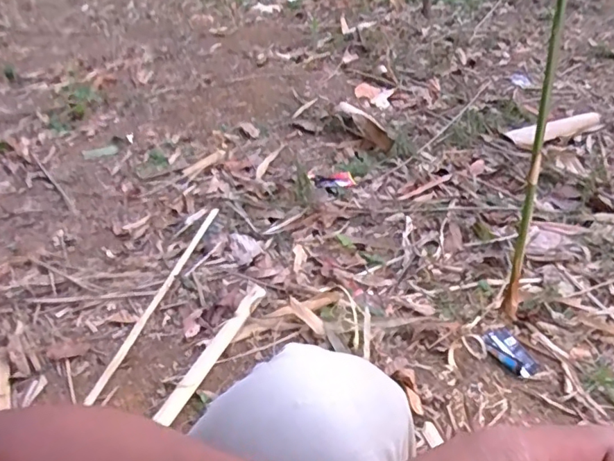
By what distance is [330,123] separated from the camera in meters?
1.65

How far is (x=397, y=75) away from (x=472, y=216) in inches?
36.69

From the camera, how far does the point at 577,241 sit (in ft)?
3.71

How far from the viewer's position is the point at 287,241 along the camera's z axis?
1188 millimetres

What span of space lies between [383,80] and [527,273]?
1.15 meters

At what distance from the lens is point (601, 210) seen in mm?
1223

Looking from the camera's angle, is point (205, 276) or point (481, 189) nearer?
point (205, 276)

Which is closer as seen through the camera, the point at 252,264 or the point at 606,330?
the point at 606,330

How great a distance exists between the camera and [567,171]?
53.03 inches

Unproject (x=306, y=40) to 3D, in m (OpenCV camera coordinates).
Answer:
(-0.001, -0.869, 2.411)

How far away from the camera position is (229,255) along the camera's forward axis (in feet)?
3.65

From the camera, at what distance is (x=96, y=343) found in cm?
91.2

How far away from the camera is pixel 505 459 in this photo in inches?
7.64

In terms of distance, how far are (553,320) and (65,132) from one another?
1.51 metres

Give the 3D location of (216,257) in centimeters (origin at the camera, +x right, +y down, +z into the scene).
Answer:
(-18.8, 5.7, 111.0)

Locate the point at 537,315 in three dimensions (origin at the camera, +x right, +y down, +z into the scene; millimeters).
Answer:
(433, 160, 959)

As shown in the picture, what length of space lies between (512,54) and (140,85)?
1.58 m

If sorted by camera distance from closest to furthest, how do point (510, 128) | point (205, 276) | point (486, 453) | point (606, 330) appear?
point (486, 453) → point (606, 330) → point (205, 276) → point (510, 128)

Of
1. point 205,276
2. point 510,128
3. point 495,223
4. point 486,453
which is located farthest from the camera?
point 510,128

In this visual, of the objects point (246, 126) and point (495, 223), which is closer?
point (495, 223)

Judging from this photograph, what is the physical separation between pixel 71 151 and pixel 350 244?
3.312 feet

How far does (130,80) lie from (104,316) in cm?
150.6

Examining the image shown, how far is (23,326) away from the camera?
36.98 inches
